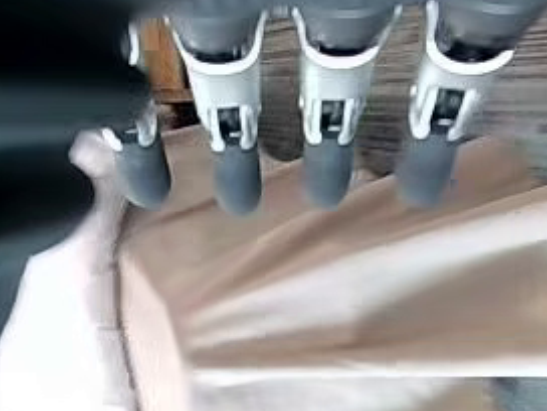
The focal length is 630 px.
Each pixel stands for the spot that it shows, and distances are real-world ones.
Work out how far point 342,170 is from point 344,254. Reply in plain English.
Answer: Taking depth into account, point 342,170 and point 344,254 are 39.3 centimeters apart.
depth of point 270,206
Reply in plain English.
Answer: Relative to the camera, point 270,206 sits at a depth of 61.3 centimeters.
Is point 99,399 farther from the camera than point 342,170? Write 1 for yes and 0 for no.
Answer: 1
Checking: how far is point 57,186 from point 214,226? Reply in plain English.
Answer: The segment joining point 57,186 and point 214,226 has a length of 51.9 centimeters.
